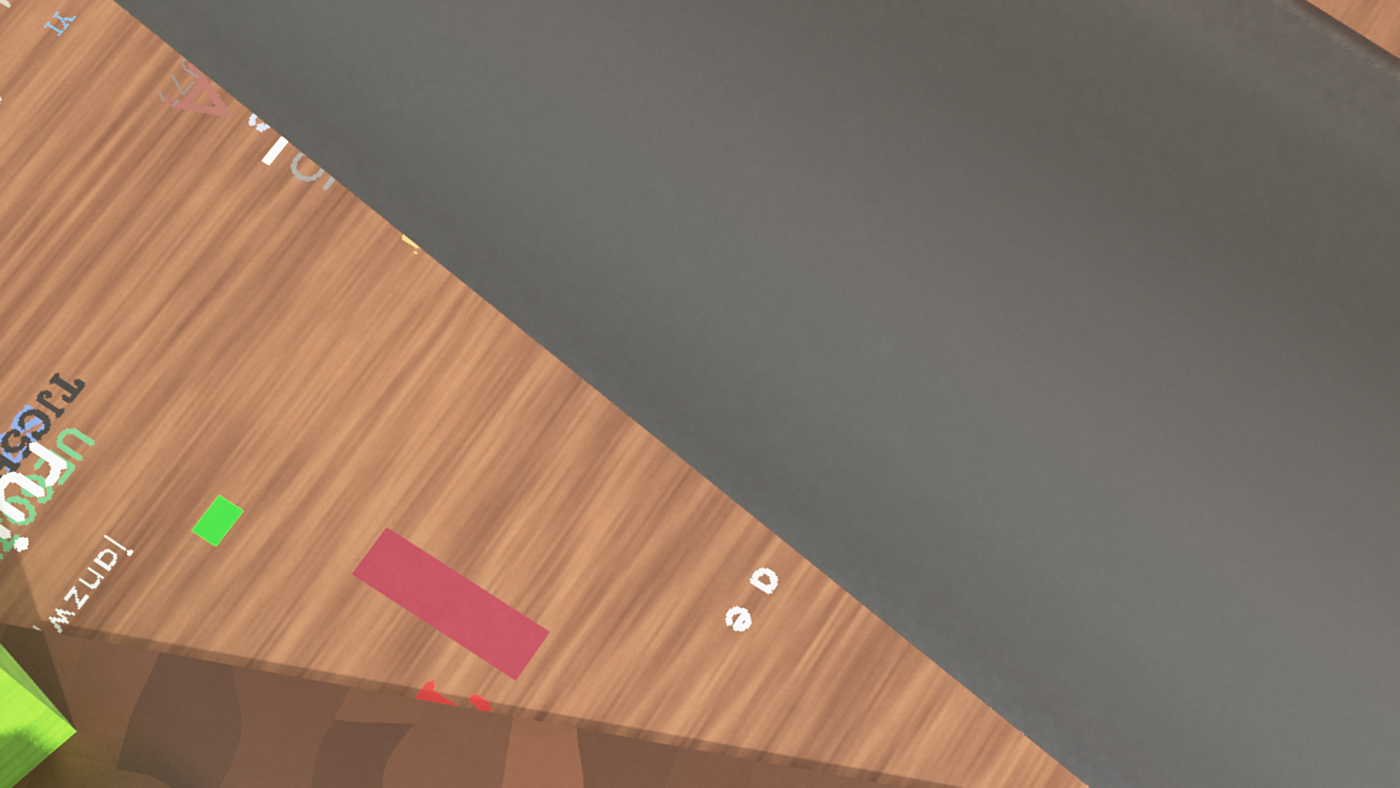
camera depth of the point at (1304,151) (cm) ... 18.4
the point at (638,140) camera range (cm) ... 20.0
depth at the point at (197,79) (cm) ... 57.0
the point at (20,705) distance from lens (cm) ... 47.4
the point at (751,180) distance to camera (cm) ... 19.5
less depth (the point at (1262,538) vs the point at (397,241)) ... point at (1262,538)
